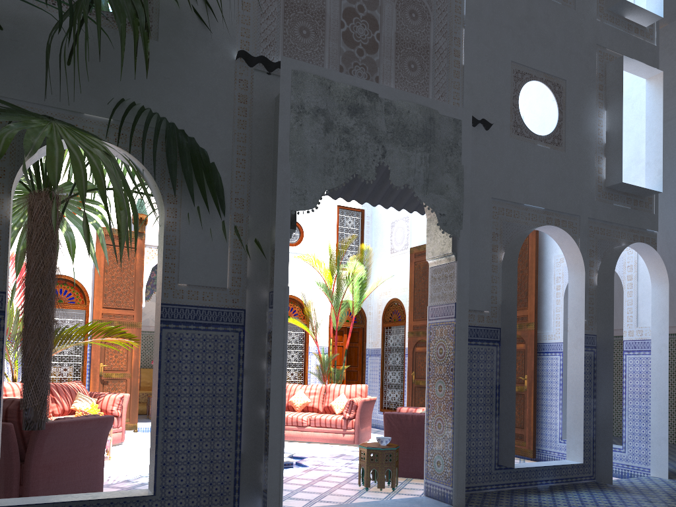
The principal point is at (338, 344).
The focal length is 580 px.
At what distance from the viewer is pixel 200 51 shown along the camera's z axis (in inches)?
120

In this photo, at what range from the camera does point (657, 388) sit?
4.64 m

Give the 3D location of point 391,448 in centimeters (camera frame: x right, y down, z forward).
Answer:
(39, 76, 422)

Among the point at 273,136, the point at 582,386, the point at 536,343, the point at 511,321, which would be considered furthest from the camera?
the point at 536,343

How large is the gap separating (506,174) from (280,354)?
86.7 inches

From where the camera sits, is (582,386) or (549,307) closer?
(582,386)

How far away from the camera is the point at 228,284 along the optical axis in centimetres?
310

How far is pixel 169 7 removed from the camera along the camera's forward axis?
9.78 ft

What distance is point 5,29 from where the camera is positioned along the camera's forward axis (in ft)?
8.66

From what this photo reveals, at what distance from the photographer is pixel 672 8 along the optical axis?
6.89 m

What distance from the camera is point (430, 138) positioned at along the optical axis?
337 cm

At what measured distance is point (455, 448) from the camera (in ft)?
11.2

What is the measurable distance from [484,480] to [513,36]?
3.10 metres

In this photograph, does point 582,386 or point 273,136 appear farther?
point 582,386

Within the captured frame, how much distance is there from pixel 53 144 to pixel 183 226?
2.56 ft

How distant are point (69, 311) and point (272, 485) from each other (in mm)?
7379

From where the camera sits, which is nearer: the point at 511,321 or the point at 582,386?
the point at 511,321

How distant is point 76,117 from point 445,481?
2.78m

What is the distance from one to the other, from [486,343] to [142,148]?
243 centimetres

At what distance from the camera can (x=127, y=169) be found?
296cm

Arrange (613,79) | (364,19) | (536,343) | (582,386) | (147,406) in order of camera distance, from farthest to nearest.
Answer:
(147,406) → (536,343) → (613,79) → (582,386) → (364,19)

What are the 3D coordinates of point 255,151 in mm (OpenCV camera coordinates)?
(-458, -1069, 3197)

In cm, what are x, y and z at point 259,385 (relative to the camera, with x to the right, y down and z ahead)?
(-43, 23, 318)
